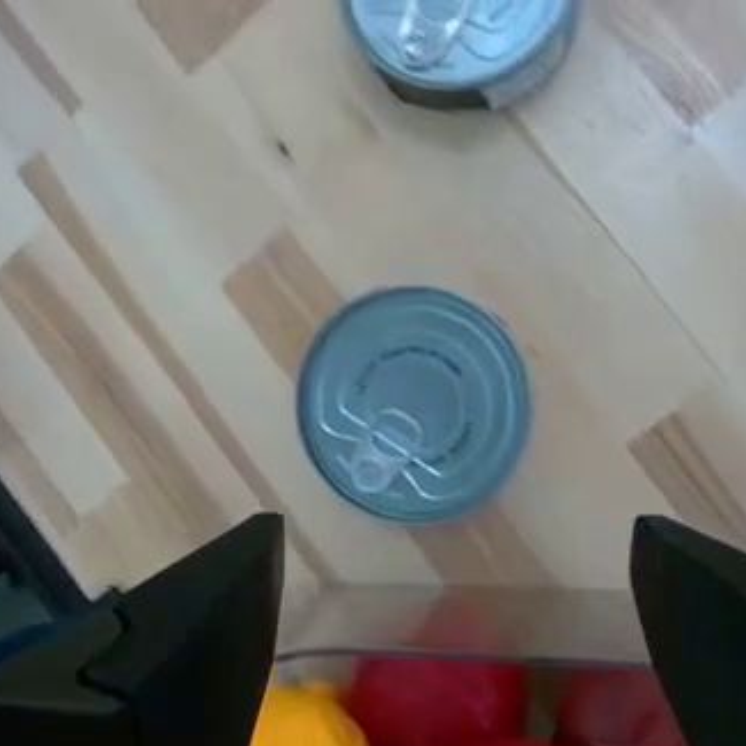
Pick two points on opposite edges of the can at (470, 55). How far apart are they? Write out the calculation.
True size ≈ 7.0 cm
Endpoints: (368, 55), (563, 55)
Size in pixels = 563 - 368 = 195 px
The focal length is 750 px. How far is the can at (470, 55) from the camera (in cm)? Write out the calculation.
Distance = focal length × true size / size in pixels = 750 × 7.0 / 195 = 26.9 cm
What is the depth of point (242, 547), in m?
0.091
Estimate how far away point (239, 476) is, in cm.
31.8
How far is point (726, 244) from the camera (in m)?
0.269
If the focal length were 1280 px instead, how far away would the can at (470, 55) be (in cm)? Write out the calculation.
Distance = focal length × true size / size in pixels = 1280 × 7.0 / 195 = 45.9 cm
